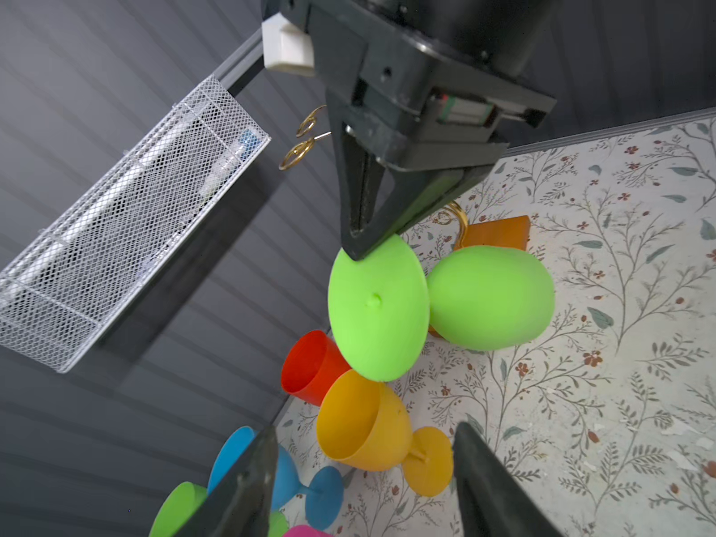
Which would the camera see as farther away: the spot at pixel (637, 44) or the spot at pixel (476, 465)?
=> the spot at pixel (637, 44)
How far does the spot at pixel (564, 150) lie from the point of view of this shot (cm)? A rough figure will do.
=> 54 cm
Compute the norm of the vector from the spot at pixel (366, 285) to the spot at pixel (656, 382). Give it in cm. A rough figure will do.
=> 33 cm
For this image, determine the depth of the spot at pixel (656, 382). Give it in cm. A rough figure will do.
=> 29 cm
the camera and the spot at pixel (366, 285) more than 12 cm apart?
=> yes
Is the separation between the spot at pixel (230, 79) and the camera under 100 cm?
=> yes
